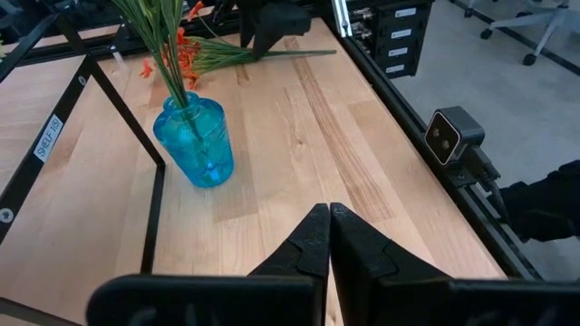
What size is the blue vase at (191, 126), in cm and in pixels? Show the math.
Physical span ≈ 10.6 cm
Edges: (169, 97), (230, 176)
Apparent span = √((230 - 169)² + (176 - 97)²) = 100 px
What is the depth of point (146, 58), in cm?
56.2
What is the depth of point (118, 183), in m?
0.352
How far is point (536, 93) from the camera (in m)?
1.682
